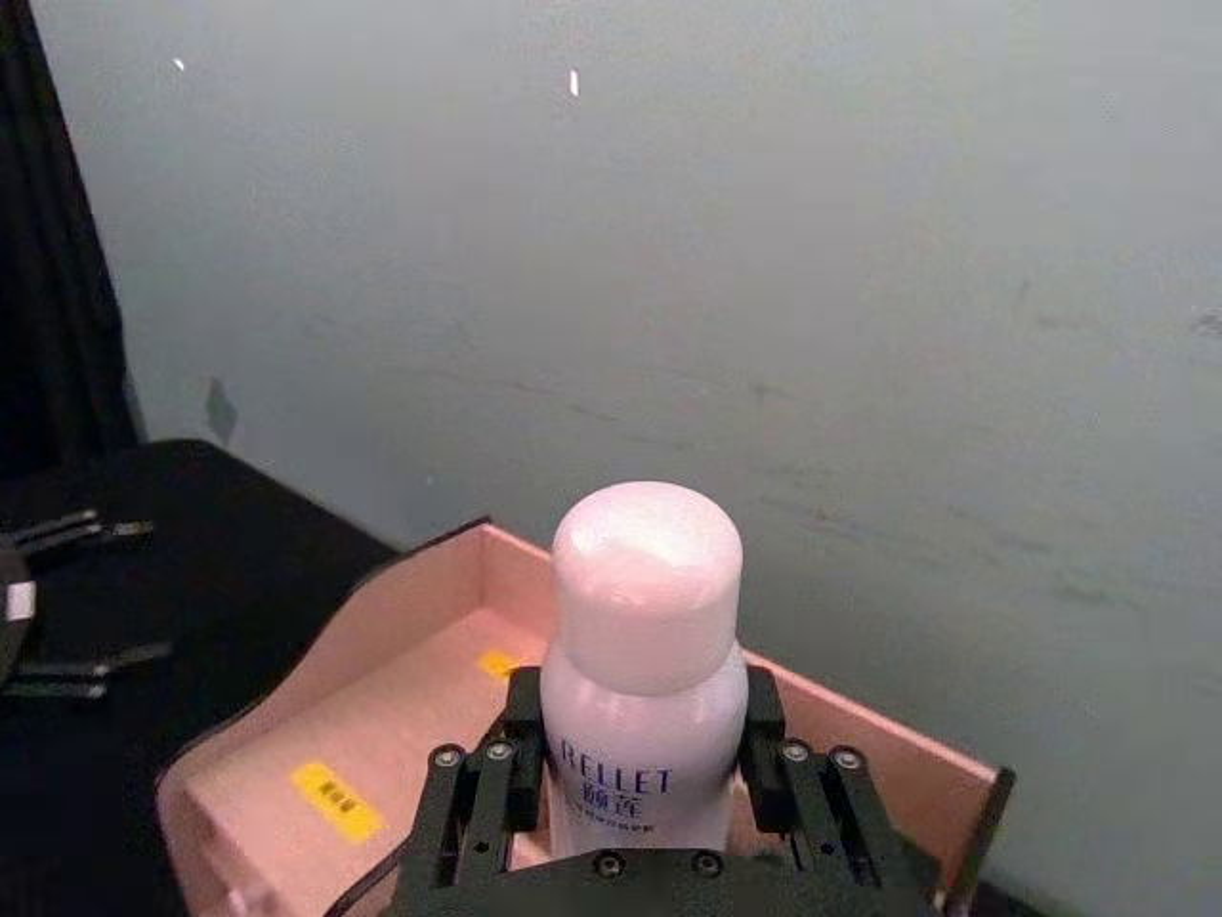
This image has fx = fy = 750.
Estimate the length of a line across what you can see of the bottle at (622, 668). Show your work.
Actual size ~ 3.8 cm
Endpoints: (542, 671), (744, 664)
Size in pixels = sqrt((744 - 542)**2 + (671 - 664)**2) = 202 px
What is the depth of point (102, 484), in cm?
72.9
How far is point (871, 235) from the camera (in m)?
0.33
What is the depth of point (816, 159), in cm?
33.2
